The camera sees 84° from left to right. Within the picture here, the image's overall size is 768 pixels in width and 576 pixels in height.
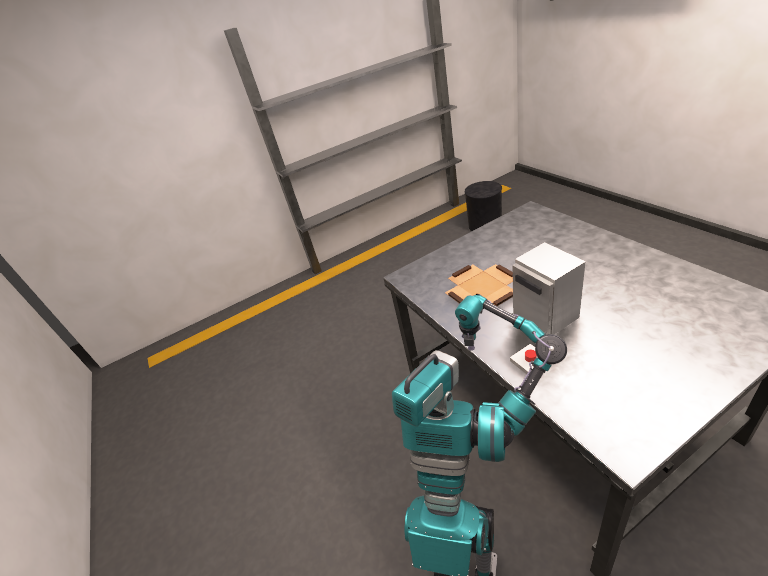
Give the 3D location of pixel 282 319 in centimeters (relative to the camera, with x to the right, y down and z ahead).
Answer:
(-92.7, 28.8, 388.7)

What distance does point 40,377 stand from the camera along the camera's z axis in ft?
9.678

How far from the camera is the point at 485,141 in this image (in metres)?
4.930

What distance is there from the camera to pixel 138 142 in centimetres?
322.7

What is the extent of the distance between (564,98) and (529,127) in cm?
59.9

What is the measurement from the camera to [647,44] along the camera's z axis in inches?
136.52

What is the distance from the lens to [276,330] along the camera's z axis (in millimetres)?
3779

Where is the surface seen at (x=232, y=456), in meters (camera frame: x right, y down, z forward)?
(-1.007, 1.120, 2.828)

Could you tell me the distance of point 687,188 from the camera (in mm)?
3712

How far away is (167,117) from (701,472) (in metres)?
4.124

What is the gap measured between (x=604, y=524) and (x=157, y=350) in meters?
3.699

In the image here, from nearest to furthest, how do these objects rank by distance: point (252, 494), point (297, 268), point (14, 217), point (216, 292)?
point (252, 494), point (14, 217), point (216, 292), point (297, 268)

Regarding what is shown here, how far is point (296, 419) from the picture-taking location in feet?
9.726

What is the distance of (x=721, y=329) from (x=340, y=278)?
3.076 m

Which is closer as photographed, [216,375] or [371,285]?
[216,375]

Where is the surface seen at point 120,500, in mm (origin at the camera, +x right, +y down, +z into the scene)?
(-1692, 1364, 2732)

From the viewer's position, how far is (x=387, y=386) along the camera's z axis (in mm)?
3036

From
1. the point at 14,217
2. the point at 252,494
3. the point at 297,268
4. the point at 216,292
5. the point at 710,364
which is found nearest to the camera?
the point at 710,364

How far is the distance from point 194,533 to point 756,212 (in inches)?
180.49

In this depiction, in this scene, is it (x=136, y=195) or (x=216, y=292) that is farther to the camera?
(x=216, y=292)

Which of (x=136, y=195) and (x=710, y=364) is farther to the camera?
(x=136, y=195)

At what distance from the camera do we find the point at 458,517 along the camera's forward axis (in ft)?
4.723

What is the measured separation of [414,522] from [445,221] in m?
3.634
